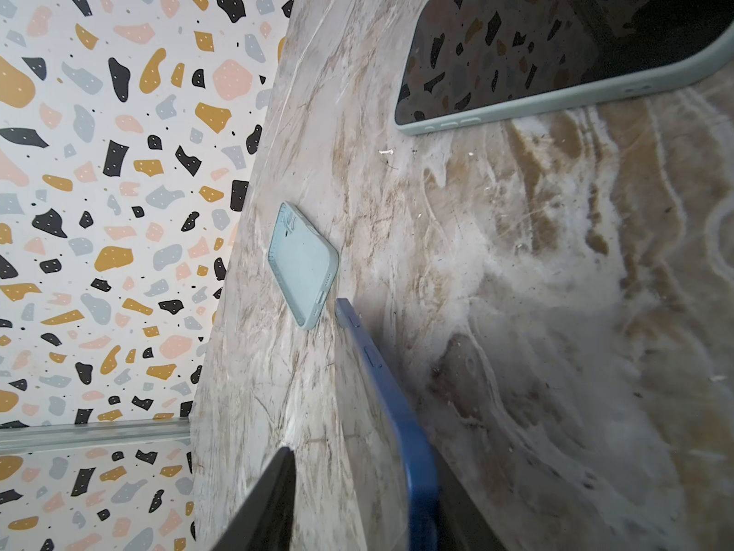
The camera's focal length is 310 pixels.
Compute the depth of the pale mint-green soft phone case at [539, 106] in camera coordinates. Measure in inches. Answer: Close to 5.2 in.
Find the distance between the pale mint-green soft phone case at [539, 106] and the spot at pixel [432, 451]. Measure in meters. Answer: It comes to 0.130 m.
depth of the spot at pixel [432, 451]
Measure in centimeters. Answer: It's roughly 7.5 cm from the lens.
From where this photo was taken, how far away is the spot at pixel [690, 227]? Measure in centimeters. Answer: About 9.4 cm from the camera.
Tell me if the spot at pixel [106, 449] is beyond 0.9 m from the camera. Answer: no
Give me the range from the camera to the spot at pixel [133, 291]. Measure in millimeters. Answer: 565 mm from the camera.
